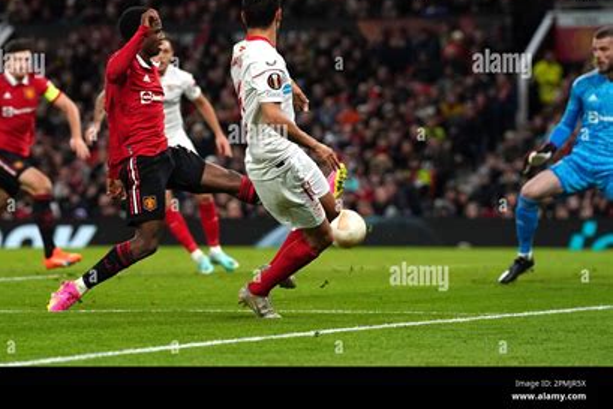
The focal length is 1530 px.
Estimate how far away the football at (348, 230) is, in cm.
1159.4
